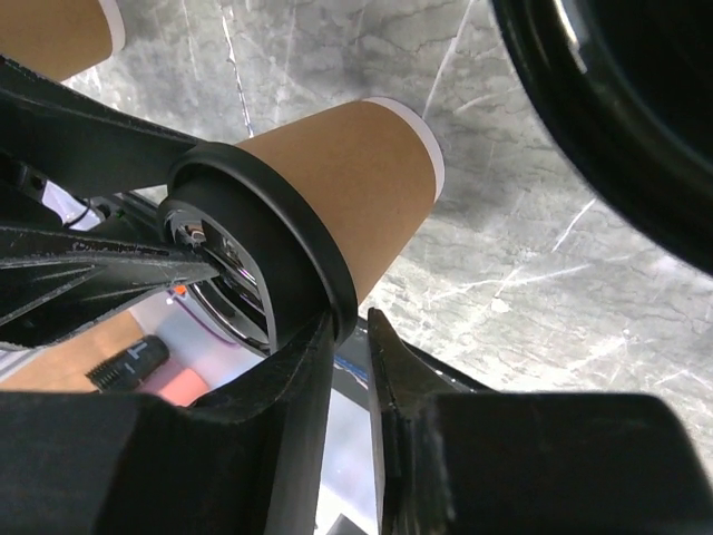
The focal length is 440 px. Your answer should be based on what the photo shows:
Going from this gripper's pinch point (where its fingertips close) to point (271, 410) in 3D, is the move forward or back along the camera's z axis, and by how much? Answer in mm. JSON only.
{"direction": "back", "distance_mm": 84}

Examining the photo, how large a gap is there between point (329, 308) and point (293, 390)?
0.06 m

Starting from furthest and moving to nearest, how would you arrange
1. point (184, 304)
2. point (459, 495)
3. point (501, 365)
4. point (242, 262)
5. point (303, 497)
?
point (184, 304) > point (501, 365) > point (242, 262) > point (303, 497) > point (459, 495)

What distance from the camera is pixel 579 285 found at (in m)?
0.19

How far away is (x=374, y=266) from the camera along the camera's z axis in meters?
0.16

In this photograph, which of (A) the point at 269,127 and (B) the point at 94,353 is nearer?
(A) the point at 269,127

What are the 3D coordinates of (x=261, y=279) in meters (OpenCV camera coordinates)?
(-0.030, 0.004, 0.128)

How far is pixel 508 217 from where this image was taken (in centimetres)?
19.1

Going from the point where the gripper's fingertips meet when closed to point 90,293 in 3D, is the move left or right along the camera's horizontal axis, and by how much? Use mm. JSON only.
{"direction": "left", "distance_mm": 96}

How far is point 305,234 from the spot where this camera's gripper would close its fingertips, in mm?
36

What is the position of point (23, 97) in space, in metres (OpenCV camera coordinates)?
(-0.112, -0.055, 0.143)

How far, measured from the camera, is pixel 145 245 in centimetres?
14.5

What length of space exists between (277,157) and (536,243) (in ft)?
0.38

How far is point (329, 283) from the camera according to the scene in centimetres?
13.3

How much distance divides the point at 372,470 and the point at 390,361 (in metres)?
0.47

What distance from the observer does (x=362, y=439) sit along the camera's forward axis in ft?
1.53

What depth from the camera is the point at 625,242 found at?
0.17 meters

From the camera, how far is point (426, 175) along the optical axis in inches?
7.14

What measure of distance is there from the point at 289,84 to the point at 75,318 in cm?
14.8

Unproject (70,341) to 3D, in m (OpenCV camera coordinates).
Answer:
(-0.579, 0.150, 0.854)

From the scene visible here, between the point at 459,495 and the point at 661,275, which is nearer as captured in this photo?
the point at 459,495

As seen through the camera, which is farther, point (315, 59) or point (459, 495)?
point (315, 59)

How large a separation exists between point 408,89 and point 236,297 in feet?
0.36

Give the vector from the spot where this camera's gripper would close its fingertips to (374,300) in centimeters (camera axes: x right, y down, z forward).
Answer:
(1.2, 0.5, 14.8)

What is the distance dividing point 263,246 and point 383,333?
0.04 m

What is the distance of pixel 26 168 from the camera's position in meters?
0.18

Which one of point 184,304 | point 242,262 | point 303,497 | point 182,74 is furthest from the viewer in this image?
point 184,304
